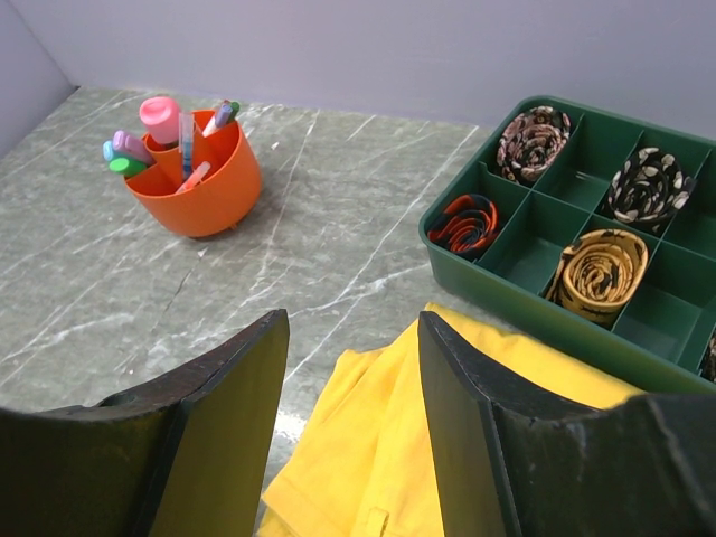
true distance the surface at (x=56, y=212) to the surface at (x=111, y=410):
73.0 cm
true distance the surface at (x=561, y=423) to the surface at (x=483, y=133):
59.0 cm
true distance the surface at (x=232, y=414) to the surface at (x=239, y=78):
71.2 cm
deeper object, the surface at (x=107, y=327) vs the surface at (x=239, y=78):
The surface at (x=239, y=78)
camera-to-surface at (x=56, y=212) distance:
65.1 cm
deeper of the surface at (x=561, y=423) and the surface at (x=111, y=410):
The surface at (x=111, y=410)
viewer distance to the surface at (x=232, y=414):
9.1 cm
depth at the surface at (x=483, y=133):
58.2 cm
